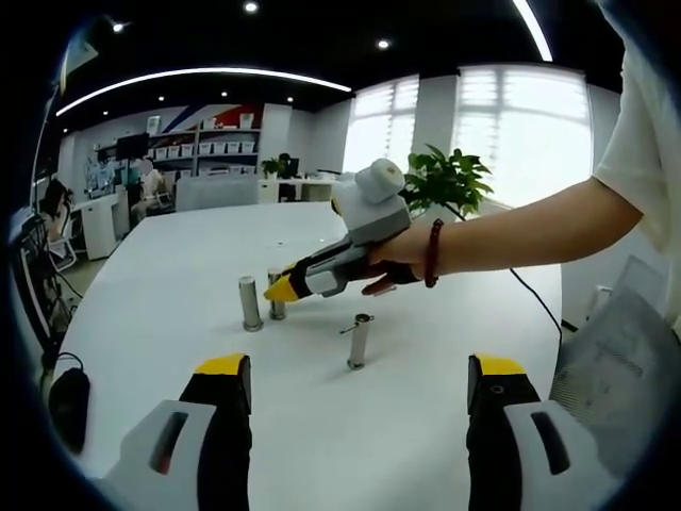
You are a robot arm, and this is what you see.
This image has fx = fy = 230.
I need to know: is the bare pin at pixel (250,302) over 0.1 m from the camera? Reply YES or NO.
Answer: YES
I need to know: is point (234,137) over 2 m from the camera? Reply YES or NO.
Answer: YES
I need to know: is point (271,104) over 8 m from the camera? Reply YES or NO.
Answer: NO
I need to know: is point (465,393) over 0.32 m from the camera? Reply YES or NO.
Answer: NO
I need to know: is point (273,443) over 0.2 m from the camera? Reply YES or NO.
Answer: NO
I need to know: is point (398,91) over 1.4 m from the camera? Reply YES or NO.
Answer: YES
